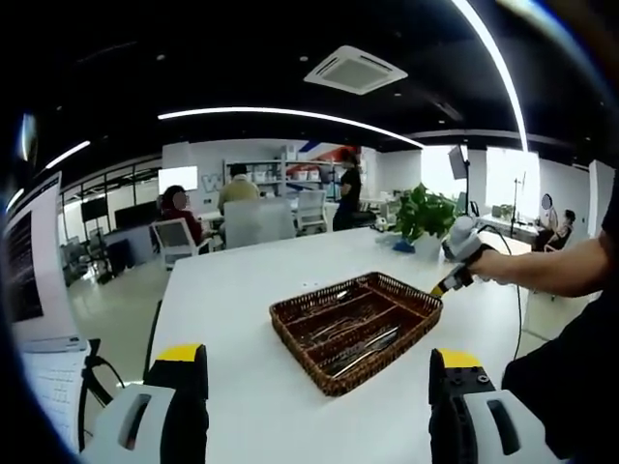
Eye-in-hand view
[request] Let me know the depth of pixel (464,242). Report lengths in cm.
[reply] roughly 32.4 centimeters
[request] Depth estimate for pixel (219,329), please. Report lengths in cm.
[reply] roughly 43.2 centimeters
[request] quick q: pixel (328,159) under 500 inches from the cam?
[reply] yes
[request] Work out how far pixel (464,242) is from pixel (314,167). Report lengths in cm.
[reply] roughly 556.0 centimeters
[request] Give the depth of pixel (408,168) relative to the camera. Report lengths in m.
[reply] roughly 5.319 meters
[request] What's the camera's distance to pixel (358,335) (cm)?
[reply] roughly 38.9 centimeters
